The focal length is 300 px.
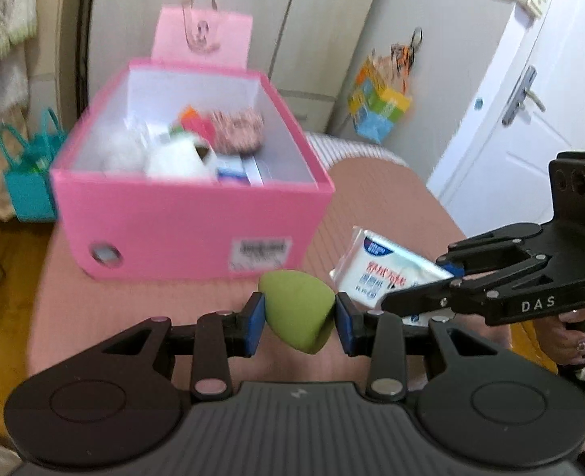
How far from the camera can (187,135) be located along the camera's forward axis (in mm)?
276

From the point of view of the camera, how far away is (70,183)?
0.492ft

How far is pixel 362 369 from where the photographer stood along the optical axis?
9.55 inches

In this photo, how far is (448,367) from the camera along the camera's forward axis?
0.213ft

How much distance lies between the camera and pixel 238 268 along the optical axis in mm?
259

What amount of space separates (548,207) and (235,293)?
1.658m

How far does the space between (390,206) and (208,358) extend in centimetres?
42.8

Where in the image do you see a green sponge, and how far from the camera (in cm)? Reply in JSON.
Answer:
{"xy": [297, 317], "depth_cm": 14.2}

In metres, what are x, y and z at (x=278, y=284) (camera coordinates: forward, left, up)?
(0.156, 0.007, -0.024)

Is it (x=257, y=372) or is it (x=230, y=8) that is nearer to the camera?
(x=257, y=372)

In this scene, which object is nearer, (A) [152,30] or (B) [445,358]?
(B) [445,358]

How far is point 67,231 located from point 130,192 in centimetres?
6.8

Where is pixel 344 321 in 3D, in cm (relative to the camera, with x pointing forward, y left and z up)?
(11.9, -2.1, -3.4)

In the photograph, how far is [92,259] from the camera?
20.4 cm

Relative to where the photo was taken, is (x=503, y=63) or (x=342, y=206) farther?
(x=503, y=63)

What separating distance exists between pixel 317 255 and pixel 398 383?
10.57 inches

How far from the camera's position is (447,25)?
67.4 centimetres

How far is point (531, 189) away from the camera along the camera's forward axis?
995 mm
